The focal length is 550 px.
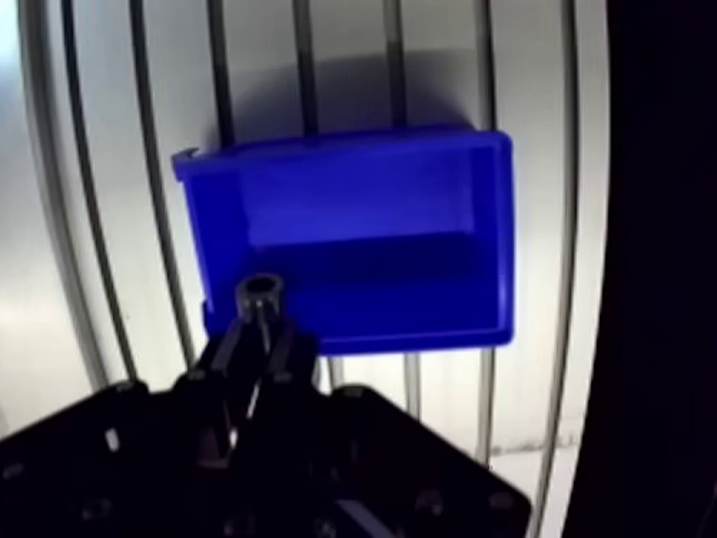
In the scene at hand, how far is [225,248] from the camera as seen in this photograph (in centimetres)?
30.8

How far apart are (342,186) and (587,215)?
0.483ft

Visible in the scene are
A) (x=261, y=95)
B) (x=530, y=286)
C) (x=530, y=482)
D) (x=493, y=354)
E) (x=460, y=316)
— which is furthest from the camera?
(x=530, y=482)

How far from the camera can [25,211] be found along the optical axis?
0.315 m

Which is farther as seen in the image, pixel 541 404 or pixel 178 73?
pixel 541 404

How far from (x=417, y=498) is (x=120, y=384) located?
0.263 ft

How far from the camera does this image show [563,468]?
1.234 ft

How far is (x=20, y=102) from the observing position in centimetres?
28.9

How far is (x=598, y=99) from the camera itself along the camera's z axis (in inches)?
11.23

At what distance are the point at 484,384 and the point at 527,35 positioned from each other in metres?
0.226

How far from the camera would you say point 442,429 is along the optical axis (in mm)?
368

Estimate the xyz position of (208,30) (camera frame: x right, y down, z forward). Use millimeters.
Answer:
(-86, -137, 285)

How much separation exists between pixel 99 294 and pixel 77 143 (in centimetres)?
10.3

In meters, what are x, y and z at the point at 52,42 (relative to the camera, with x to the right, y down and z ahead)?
(-0.195, -0.146, 0.289)

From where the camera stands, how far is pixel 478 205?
0.294 meters

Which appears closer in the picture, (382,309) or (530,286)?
(382,309)

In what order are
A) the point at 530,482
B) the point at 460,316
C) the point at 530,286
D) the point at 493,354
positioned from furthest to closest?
the point at 530,482 → the point at 493,354 → the point at 530,286 → the point at 460,316

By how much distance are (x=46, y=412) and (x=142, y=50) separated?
284mm

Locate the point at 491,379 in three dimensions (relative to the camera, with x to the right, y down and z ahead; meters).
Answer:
(0.090, 0.075, 0.359)

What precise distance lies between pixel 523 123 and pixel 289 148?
0.445ft

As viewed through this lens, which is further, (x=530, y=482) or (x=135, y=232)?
(x=530, y=482)

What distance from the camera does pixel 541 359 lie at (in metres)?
0.344

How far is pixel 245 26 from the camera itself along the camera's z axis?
11.16 inches
